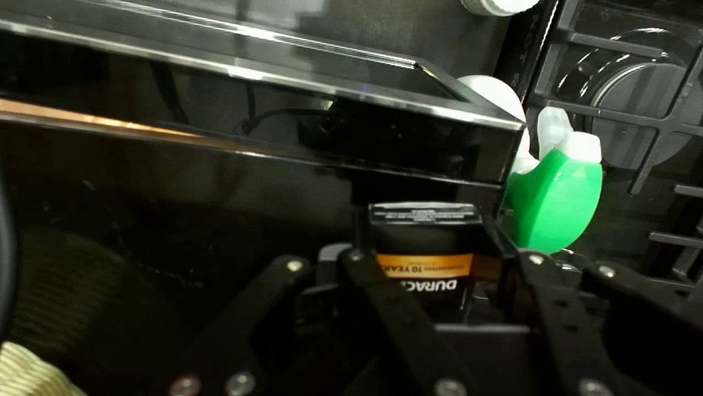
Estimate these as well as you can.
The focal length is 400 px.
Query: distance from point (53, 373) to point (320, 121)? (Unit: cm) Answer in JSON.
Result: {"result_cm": 21.2}
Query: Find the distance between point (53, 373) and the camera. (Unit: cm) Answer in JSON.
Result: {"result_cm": 22.9}
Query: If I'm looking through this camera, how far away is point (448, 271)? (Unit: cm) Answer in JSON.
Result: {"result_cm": 15.8}
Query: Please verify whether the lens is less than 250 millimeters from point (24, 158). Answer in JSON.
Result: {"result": true}
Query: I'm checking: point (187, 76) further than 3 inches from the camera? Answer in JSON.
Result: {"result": true}
